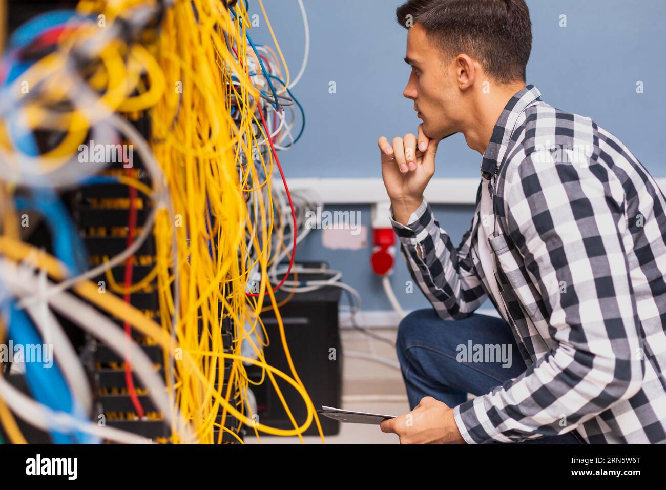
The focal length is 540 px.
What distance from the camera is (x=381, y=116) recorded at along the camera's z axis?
5.66 feet

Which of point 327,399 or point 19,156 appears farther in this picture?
point 327,399

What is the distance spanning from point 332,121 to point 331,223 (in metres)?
0.33

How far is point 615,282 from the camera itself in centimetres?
66

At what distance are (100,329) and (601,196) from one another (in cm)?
60

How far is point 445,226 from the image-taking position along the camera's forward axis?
6.08 ft

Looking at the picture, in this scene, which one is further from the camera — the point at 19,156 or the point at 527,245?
the point at 527,245

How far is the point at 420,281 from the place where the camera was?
3.60 feet

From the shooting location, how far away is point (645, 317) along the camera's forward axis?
792 millimetres

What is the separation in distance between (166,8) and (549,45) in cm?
157

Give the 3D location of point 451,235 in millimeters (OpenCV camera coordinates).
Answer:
(405, -32, 1860)

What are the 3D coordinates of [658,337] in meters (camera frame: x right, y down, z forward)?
(0.47, 0.13, 0.79)

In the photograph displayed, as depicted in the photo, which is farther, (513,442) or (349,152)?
(349,152)

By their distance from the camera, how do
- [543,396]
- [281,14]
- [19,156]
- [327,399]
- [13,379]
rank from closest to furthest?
[19,156]
[13,379]
[543,396]
[327,399]
[281,14]

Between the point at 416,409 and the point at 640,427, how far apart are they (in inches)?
12.4

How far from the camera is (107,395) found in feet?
1.82

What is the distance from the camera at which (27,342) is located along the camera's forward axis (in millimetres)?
445

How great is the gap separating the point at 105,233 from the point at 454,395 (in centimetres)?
80

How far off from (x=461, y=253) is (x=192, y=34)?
2.69 ft

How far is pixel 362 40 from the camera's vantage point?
1670 mm

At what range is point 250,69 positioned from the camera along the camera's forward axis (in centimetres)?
111

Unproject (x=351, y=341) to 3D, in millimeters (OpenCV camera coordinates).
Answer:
(61, 322, 1816)

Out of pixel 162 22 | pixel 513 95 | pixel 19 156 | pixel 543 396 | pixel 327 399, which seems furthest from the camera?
pixel 327 399
